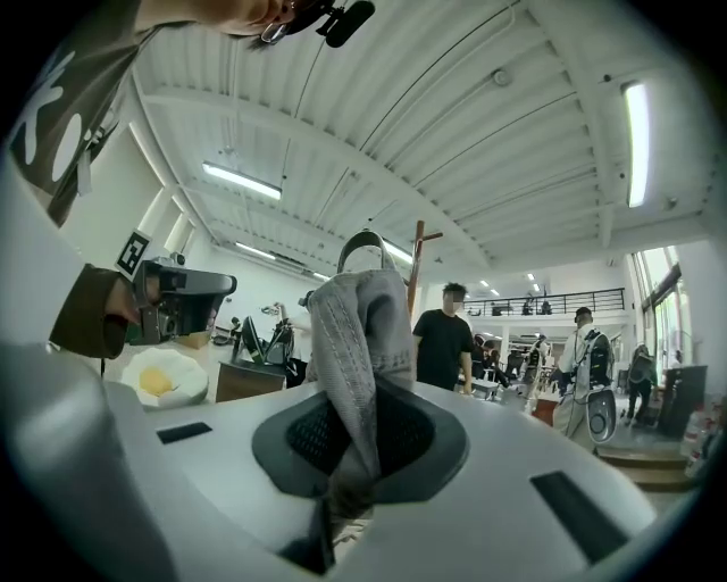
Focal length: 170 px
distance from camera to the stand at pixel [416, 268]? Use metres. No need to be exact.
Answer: 0.67 m
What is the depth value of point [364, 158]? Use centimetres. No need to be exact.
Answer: 151 cm
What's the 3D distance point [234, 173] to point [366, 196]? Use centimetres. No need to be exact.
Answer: 174 cm
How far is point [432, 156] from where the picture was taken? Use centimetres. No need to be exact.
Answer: 136 cm
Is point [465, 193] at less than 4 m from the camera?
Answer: yes
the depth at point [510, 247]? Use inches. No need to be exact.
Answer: 88 in
